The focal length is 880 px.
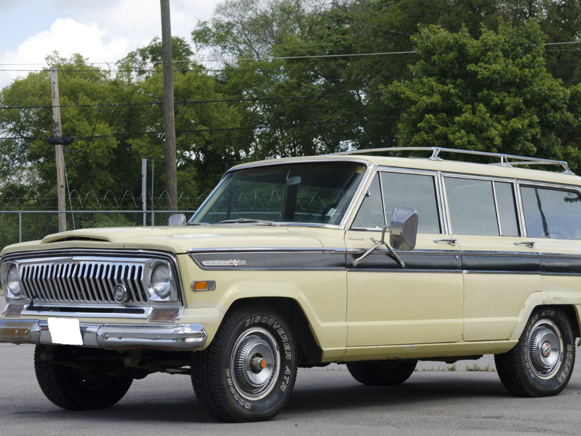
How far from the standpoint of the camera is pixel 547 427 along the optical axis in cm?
614

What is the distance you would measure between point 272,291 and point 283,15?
58996 mm

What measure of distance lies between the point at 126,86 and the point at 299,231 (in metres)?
55.2

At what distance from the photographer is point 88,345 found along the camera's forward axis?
19.3ft

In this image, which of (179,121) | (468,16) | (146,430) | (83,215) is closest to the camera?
(146,430)

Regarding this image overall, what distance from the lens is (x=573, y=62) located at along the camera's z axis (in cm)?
4033

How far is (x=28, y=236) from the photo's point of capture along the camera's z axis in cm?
2941

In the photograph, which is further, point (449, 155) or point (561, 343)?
point (449, 155)

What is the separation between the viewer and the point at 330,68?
5105 cm

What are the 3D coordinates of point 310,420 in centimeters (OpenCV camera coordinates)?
(14, 147, 638)

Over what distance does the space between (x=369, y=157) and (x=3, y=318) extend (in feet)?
10.2

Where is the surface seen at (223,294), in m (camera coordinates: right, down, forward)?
(-0.44, 0.51, 5.84)

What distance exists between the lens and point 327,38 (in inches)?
1978

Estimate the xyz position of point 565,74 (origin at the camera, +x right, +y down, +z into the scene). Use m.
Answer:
(12.88, -6.72, 40.93)

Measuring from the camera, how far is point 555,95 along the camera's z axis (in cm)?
3167

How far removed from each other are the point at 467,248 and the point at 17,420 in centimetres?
388

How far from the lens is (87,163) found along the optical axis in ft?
187

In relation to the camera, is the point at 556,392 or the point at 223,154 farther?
the point at 223,154

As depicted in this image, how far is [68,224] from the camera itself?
31339 millimetres

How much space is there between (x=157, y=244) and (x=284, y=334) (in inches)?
45.9

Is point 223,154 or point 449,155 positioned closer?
point 449,155

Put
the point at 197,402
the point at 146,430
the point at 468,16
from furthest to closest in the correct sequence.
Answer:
1. the point at 468,16
2. the point at 197,402
3. the point at 146,430

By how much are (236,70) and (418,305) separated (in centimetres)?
5293
